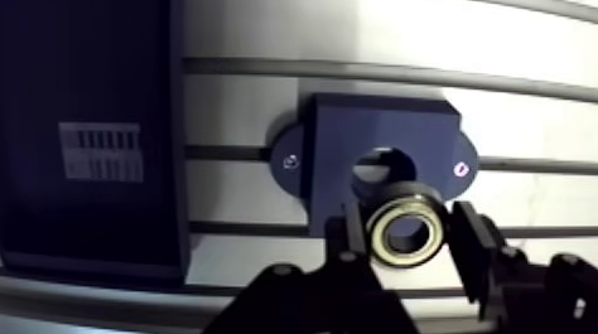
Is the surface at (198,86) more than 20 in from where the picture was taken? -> no
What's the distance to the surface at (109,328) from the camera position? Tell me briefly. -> 12.2 in or so.
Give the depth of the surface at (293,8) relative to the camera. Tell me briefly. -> Somewhere near 9.3 in.
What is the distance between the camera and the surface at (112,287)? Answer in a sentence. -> It's 11.4 in away.
